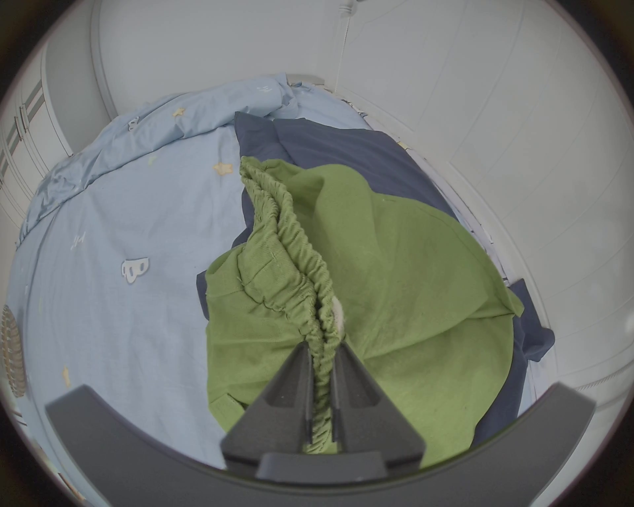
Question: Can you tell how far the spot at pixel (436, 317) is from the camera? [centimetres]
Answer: approx. 13.1 cm

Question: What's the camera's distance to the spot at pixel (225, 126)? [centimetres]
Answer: approx. 32.1 cm

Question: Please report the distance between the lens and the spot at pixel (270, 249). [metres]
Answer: approx. 0.103 m

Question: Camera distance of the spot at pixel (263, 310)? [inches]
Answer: approx. 4.0 in

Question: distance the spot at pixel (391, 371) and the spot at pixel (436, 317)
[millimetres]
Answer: approx. 64 mm

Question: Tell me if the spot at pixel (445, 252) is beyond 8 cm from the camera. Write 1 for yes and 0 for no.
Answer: 1

